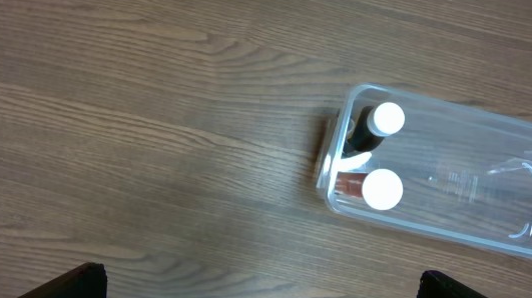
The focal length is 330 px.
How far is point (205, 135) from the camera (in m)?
0.41
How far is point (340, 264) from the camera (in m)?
0.41
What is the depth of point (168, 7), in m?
0.41
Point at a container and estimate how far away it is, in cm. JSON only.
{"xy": [485, 165], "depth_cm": 42.6}
